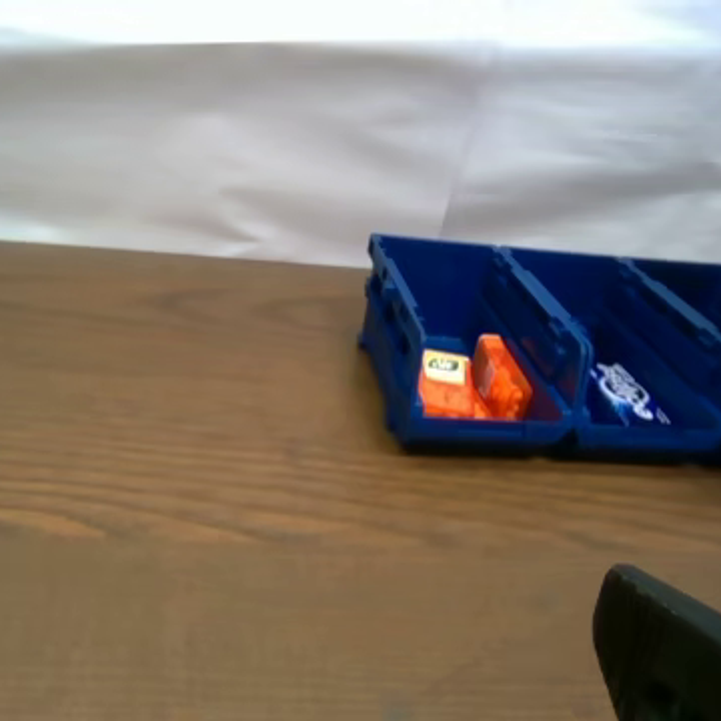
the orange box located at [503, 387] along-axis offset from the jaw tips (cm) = 28
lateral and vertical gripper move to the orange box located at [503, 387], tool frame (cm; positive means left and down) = [-12, 11]
